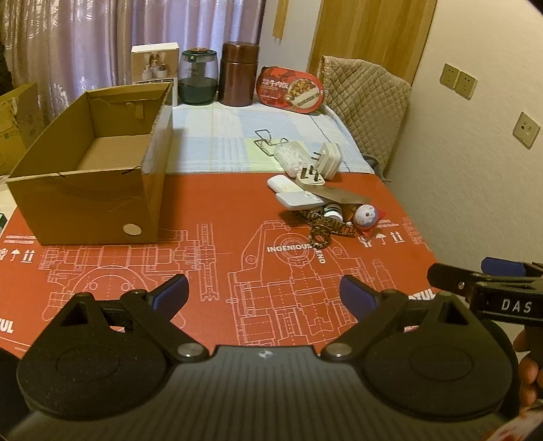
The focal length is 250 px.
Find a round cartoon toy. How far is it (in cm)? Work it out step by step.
Position in the image: (367, 215)
Endpoints: (355, 210), (375, 225)
Size in the image = √((375 - 355)² + (225 - 210)²) = 25 px
Real size ≈ 4.0 cm
Distance = focal length × real size / size in the image = 250 × 4.0 / 25 = 40.0 cm
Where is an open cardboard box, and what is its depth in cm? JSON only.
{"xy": [92, 190], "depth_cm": 24.8}
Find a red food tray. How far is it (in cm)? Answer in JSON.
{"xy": [290, 90], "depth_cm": 71.0}
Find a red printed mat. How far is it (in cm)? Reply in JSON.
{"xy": [217, 217], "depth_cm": 39.4}
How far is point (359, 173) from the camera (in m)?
0.553
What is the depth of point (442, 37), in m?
0.637
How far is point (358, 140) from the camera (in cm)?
94.1
